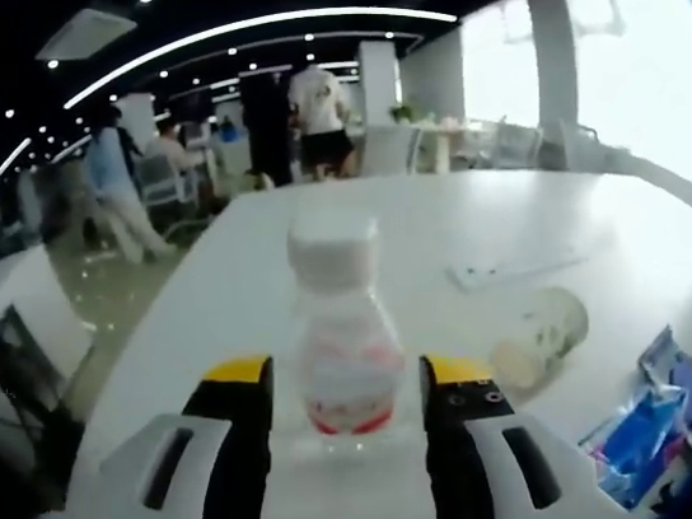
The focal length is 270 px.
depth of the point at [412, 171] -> 158.4 cm
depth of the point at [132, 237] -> 190.0 cm
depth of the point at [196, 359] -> 24.8 cm
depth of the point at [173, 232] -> 229.8 cm
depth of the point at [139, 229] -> 189.8 cm
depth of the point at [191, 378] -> 22.5 cm
